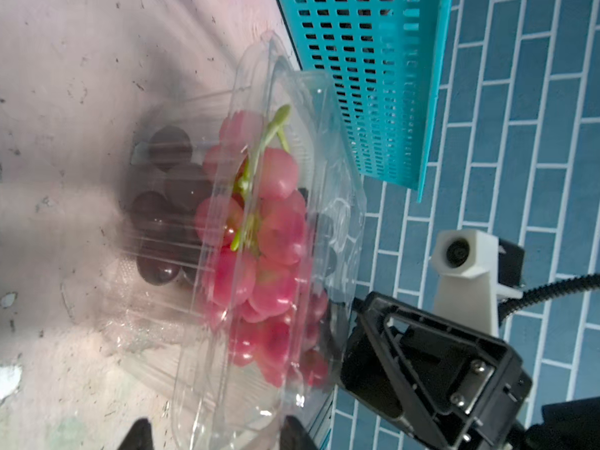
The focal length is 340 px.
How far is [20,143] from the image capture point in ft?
0.27

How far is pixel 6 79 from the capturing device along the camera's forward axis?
3.09 inches

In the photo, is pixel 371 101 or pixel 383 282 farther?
pixel 383 282

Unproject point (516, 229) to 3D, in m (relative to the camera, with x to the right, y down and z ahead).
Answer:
(0.329, 0.008, 0.639)

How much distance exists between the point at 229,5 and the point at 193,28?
4.0 centimetres

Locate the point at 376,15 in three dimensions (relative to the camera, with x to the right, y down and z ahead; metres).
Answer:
(0.044, -0.123, 0.231)

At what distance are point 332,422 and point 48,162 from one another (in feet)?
2.43

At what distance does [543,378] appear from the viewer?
62.6 cm

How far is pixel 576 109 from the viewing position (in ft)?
2.05

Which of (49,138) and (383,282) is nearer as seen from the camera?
(49,138)

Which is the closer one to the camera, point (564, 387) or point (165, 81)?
point (165, 81)

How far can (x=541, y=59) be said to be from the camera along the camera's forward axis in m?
0.64

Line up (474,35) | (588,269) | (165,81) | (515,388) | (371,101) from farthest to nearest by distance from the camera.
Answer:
(474,35) → (588,269) → (371,101) → (515,388) → (165,81)

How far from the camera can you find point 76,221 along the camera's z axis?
0.10 meters

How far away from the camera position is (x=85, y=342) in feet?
0.37

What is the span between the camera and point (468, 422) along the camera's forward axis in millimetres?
191

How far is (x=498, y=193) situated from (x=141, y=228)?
63.9 centimetres

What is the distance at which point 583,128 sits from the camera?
62.1cm

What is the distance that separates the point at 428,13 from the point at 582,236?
0.54 meters

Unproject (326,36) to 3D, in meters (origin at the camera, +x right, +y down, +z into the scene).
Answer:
(0.016, -0.130, 0.264)

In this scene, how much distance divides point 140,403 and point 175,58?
0.15m

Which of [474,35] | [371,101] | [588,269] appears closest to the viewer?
[371,101]

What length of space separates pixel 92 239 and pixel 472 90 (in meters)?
0.69
